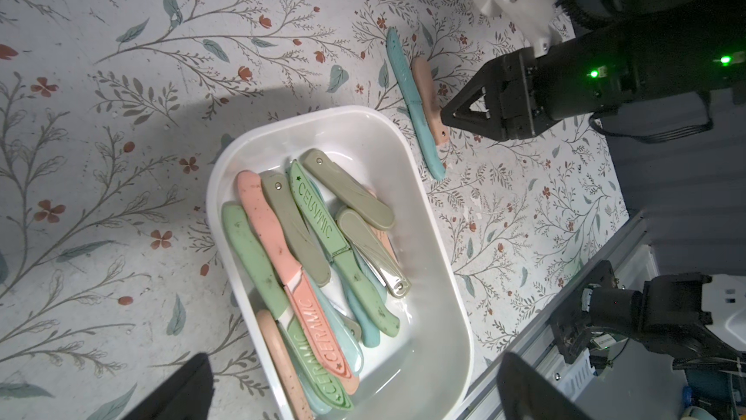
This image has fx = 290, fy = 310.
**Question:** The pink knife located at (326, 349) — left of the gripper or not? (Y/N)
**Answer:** Y.

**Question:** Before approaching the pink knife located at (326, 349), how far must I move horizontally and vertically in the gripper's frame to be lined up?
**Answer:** Left: 2.1 cm and down: 10.7 cm.

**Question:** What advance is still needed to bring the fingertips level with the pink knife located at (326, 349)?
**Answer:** 8.8 cm.

